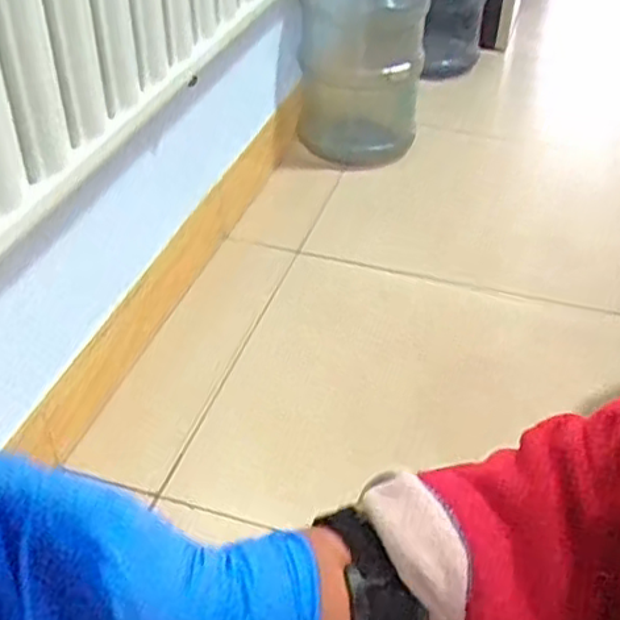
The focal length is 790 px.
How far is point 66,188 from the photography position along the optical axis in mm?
922

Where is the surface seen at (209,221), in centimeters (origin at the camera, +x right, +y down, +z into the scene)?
(-17.6, -15.5, 139.3)

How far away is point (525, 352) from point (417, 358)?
0.171 metres

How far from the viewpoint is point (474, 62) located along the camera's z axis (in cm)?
214.1

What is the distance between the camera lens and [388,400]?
1.366 m

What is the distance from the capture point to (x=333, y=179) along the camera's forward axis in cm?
178.7

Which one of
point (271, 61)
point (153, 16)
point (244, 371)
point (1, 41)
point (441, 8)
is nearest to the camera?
point (1, 41)

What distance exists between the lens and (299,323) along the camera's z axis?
53.17 inches

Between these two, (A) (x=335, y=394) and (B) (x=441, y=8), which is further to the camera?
(B) (x=441, y=8)

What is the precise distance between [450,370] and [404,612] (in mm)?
999

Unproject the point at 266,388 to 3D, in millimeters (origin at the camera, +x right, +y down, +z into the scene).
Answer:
(-77, 141, 1403)

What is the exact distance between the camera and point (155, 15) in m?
1.012

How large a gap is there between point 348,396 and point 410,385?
0.375 ft

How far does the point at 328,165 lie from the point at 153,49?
763 mm

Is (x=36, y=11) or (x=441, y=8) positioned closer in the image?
(x=36, y=11)

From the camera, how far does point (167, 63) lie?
1.074m

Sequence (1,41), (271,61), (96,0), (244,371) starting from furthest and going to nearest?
(271,61), (244,371), (96,0), (1,41)

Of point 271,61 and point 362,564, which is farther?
point 271,61

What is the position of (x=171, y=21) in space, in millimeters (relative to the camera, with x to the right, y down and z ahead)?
(-185, -386, 1063)

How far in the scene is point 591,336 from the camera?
1.237 meters

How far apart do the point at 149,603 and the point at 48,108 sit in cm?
66.6

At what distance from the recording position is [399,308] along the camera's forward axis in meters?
1.273

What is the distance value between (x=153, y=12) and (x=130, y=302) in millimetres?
514
